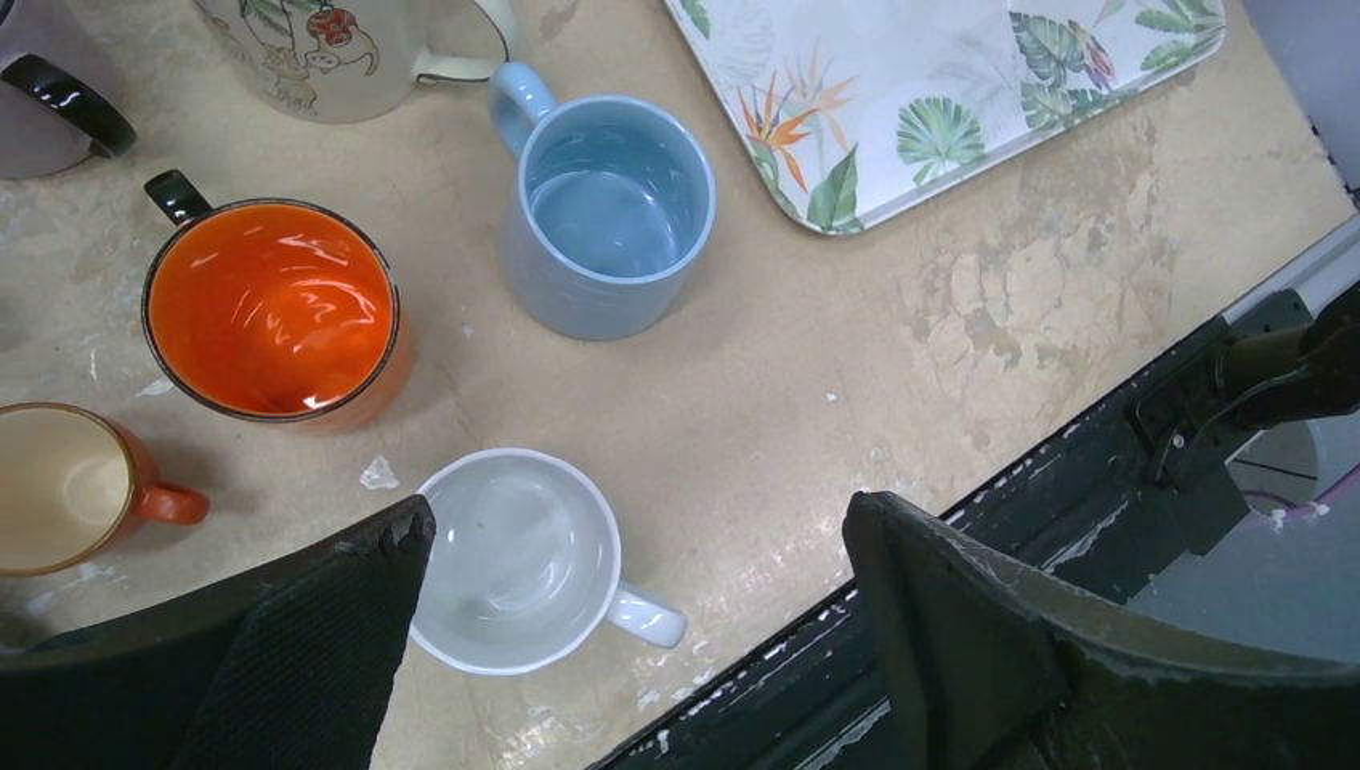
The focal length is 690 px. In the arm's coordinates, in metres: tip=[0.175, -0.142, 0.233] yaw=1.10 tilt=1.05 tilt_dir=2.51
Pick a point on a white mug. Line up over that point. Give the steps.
White mug: at (514, 562)
Where the gripper would land: (562, 520)
Gap right in the image ≈ -0.023 m
Gap up in the image ≈ -0.021 m
Image right, in the arm's axes = (cos(yaw), sin(yaw)) = (cos(1.10), sin(1.10)) = (0.454, 0.891)
Image up, in the arm's axes = (-sin(yaw), cos(yaw)) = (-0.891, 0.454)
Move = gap right × image right + gap up × image up = -0.023 × (0.454, 0.891) + (-0.021) × (-0.891, 0.454) = (0.008, -0.030) m
Target = tip + move = (0.175, -0.142) + (0.008, -0.030) = (0.183, -0.172) m
Distance to move = √(0.008² + (-0.030)²) = 0.031 m
Lined up to begin with (within 0.02 m)? 0.031 ≥ 0.02, so no
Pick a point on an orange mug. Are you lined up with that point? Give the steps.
Orange mug: at (273, 313)
Where the gripper would land: (562, 520)
Gap right in the image ≈ -0.141 m
Gap up in the image ≈ 0.096 m
Image right, in the arm's axes = (cos(yaw), sin(yaw)) = (cos(1.10), sin(1.10)) = (0.454, 0.891)
Image up, in the arm's axes = (-sin(yaw), cos(yaw)) = (-0.891, 0.454)
Move = gap right × image right + gap up × image up = -0.141 × (0.454, 0.891) + 0.096 × (-0.891, 0.454) = (-0.150, -0.082) m
Target = tip + move = (0.175, -0.142) + (-0.150, -0.082) = (0.025, -0.224) m
Distance to move = √((-0.150)² + (-0.082)²) = 0.171 m
Lined up (within 0.02 m)? 0.171 ≥ 0.02, so no
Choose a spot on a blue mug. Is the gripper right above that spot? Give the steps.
Blue mug: at (610, 217)
Where the gripper would land: (562, 520)
Gap right in the image ≈ 0.019 m
Gap up in the image ≈ 0.167 m
Image right, in the arm's axes = (cos(yaw), sin(yaw)) = (cos(1.10), sin(1.10)) = (0.454, 0.891)
Image up, in the arm's axes = (-sin(yaw), cos(yaw)) = (-0.891, 0.454)
Move = gap right × image right + gap up × image up = 0.019 × (0.454, 0.891) + 0.167 × (-0.891, 0.454) = (-0.140, 0.093) m
Target = tip + move = (0.175, -0.142) + (-0.140, 0.093) = (0.035, -0.049) m
Distance to move = √((-0.140)² + 0.093²) = 0.168 m
Lined up (within 0.02 m)? 0.168 ≥ 0.02, so no
